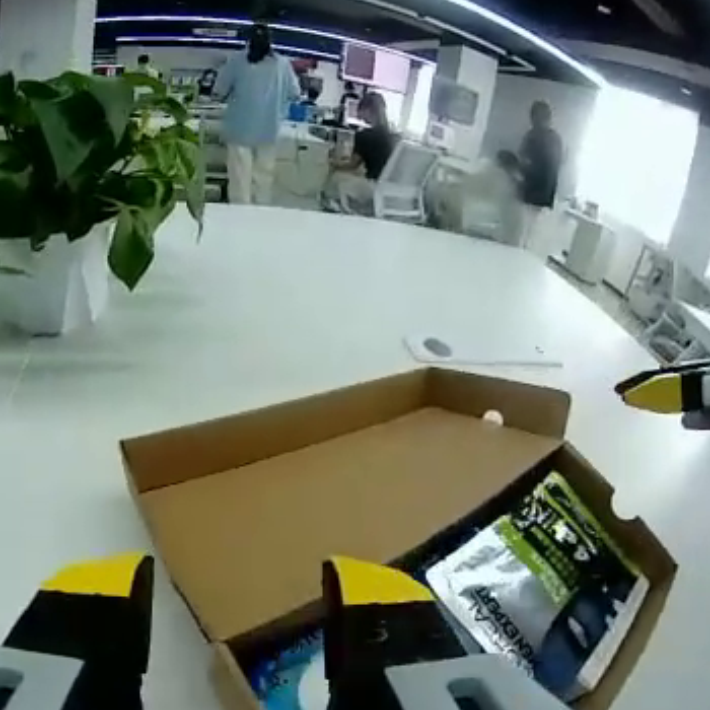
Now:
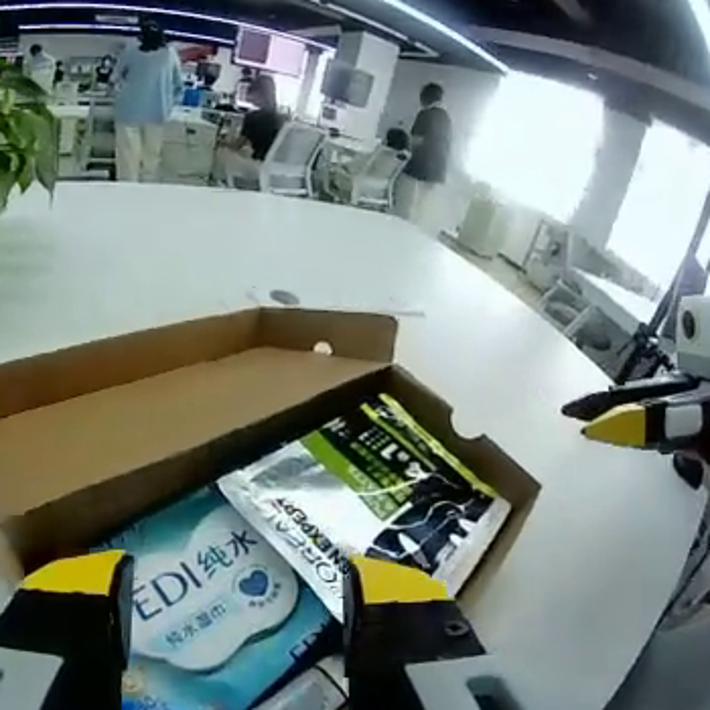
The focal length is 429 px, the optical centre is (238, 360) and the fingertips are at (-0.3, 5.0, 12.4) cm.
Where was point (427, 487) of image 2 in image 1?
[589, 569]
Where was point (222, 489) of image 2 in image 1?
[428, 580]
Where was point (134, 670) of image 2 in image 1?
out of view
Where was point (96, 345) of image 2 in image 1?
[281, 409]
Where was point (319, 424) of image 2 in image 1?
[506, 509]
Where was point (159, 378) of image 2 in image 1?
[336, 442]
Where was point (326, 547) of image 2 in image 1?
[513, 634]
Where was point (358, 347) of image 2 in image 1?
[530, 421]
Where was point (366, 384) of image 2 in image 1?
[543, 464]
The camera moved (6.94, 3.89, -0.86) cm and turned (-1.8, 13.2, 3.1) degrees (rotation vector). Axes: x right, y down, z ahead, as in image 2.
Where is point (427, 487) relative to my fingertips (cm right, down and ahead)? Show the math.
Same point in image 1: (589, 569)
Lens distortion: too large to triangulate
Depth ≈ 24.4 cm
Right of the camera ≈ 11.9 cm
Down from the camera ≈ 8.1 cm
Offset = (right, down, depth) - fingertips = (11.9, 8.1, 24.4) - (-0.3, 5.0, 12.4) = (12.2, 3.1, 12.0) cm
Between the fingers? no
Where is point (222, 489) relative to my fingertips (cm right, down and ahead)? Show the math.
Same point in image 1: (428, 580)
Lens distortion: too large to triangulate
Depth ≈ 22.0 cm
Right of the camera ≈ -0.9 cm
Down from the camera ≈ 6.9 cm
Offset = (right, down, depth) - fingertips = (-0.9, 6.9, 22.0) - (-0.3, 5.0, 12.4) = (-0.6, 1.9, 9.6) cm
Between the fingers? no
